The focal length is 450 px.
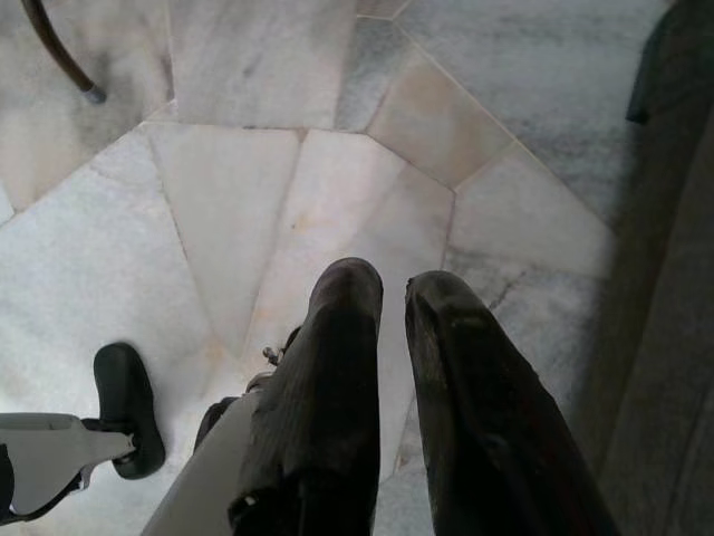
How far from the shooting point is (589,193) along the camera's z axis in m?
0.649

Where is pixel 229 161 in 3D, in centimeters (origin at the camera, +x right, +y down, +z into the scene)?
(-18.6, -15.3, 65.8)

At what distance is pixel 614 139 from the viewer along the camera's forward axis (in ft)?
2.128

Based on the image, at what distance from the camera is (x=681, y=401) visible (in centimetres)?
35.4

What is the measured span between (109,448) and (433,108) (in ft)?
2.079

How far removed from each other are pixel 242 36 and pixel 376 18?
0.657 feet

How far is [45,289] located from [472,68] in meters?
0.713

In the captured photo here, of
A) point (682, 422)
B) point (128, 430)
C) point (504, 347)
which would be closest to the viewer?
point (504, 347)

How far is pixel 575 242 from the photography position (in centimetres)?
64.9

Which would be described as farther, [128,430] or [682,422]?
[128,430]

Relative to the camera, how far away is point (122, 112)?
0.662 meters

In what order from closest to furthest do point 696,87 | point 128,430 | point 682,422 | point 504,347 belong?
1. point 504,347
2. point 682,422
3. point 696,87
4. point 128,430

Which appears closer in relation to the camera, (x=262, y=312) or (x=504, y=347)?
(x=504, y=347)

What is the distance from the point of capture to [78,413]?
0.662m

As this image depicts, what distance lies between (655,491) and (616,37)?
610 mm

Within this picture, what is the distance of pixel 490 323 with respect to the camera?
75 millimetres

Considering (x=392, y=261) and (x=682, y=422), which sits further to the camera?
(x=392, y=261)

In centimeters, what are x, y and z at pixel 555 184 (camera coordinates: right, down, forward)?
(29.1, -11.8, 65.0)

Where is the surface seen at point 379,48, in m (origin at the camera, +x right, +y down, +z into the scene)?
(0.036, -0.320, 0.656)

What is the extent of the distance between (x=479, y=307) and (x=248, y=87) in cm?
66.5

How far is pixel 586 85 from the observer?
0.651 metres

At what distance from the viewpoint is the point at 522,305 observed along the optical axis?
651mm

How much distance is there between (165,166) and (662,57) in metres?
0.678
